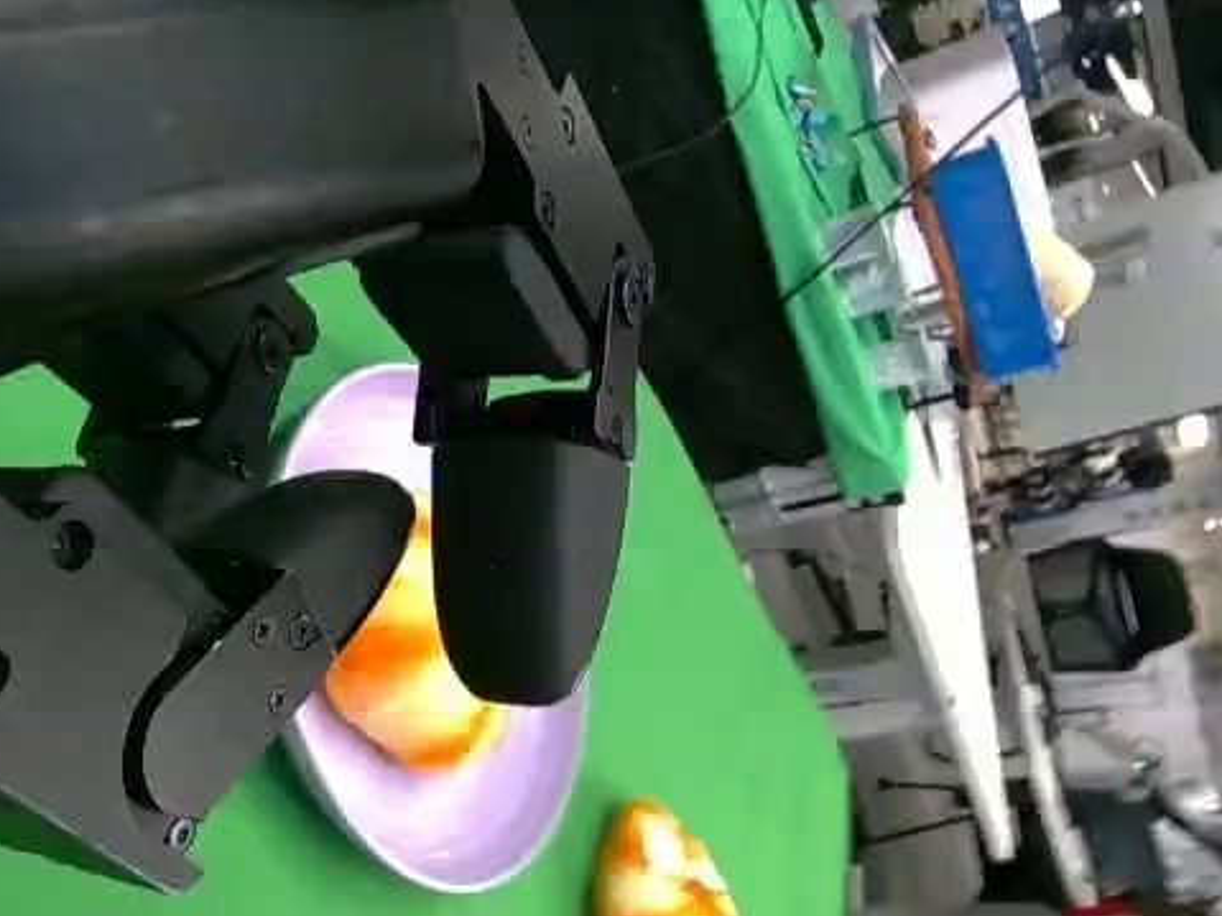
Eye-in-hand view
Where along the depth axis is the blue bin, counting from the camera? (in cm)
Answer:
Around 102cm.
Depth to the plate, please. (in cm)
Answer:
Around 37cm.
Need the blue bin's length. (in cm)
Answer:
Around 23cm.
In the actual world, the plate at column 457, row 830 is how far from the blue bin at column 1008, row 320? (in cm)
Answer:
Around 88cm.
